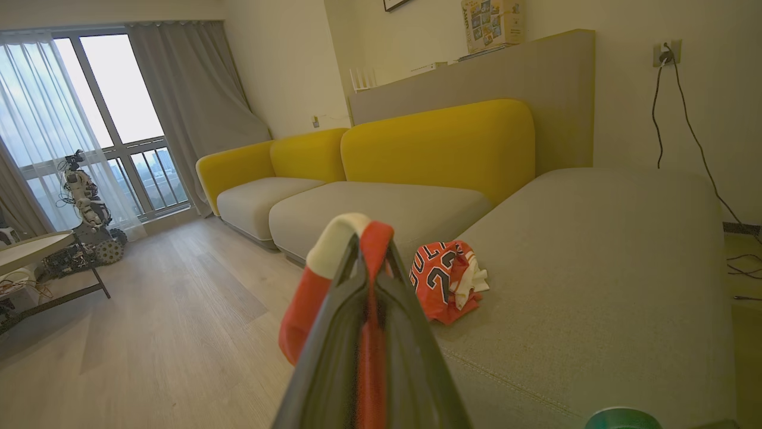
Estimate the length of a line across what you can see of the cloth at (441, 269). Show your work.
Physical size: about 14.0 cm
Opposite edges: (426, 244), (467, 312)
Size in pixels = sqrt((467 - 426)^2 + (312 - 244)^2) = 79 px
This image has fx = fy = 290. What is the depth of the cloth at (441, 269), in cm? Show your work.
Depth = focal length * physical size / size in pixels = 290 * 14.0 / 79 = 51.4 cm
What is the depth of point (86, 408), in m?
0.942
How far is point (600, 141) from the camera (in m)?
1.226
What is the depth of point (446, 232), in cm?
98.1
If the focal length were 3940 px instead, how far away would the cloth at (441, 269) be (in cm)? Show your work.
Depth = focal length * physical size / size in pixels = 3940 * 14.0 / 79 = 698.2 cm
